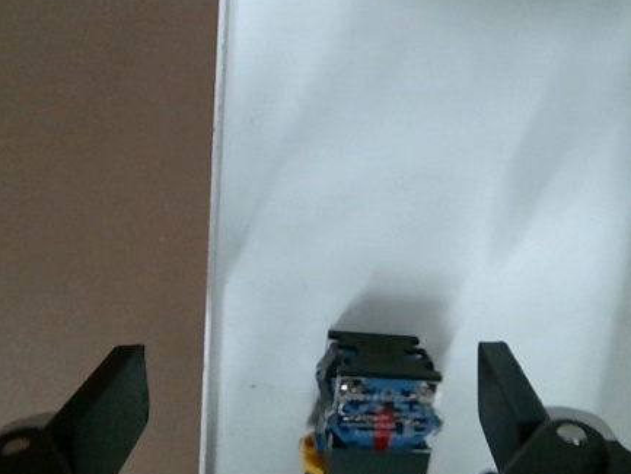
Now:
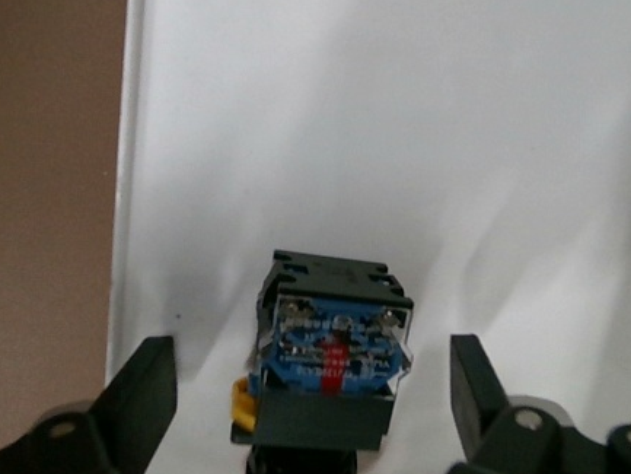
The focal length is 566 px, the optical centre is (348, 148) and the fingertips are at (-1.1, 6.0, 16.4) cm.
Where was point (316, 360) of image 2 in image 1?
[369, 425]
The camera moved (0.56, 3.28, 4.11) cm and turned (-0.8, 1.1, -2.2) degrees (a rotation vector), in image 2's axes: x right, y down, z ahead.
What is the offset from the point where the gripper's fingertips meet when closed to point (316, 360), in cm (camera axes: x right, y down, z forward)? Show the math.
Match in image 1: (369, 425)
Lens distortion: small
Corrected for the turn = (369, 425) rotated by (0.8, -1.1, 2.2) degrees = (348, 416)
Parallax in y = 416 - 360 = 56 px
Pixels from centre = 416 - 148 = 268 px
Depth = (focal length * move down - pixels from centre * move ahead) / parallax = (566 * 3.28 - 268 * 4.11) / 56 = (1856.48 - 1101.48) / 56 = 755 / 56 = 13.5 cm
Right of the camera = (x - centre x) * depth / focal length = (316 - 348) * 13.5 / 566 = -0.8 cm
Down from the camera = (y - centre y) * depth / focal length = (360 - 148) * 13.5 / 566 = 5.1 cm
From the fingertips = (right, down, depth) - fingertips = (-0.8, 5.1, 13.5) - (-1.1, 6.0, 16.4) = (0.3, -0.9, -2.9) cm
Between the fingers? maybe
